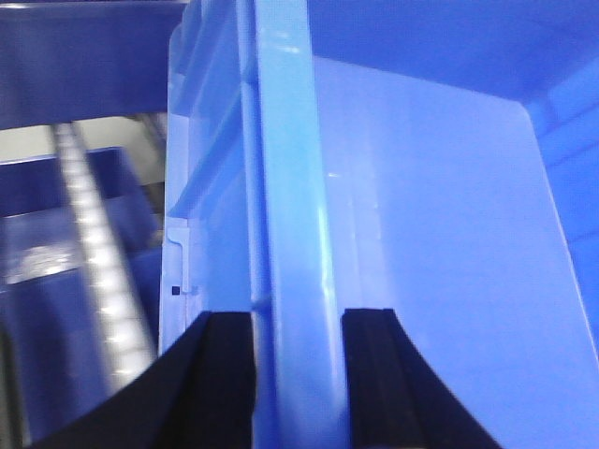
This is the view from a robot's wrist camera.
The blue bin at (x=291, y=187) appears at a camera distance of 0.11 m.
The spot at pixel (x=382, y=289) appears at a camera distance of 0.29 m.
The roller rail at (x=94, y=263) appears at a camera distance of 0.48 m.
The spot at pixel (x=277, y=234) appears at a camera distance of 0.11 m.
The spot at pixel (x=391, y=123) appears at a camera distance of 0.33 m.
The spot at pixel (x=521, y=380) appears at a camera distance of 0.31 m.
